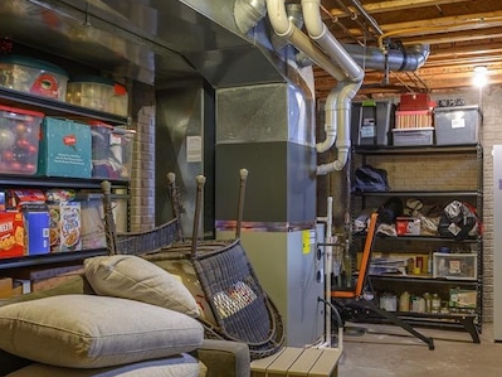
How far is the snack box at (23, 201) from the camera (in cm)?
310.0
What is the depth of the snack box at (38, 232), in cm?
302.9
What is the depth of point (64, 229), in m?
3.244
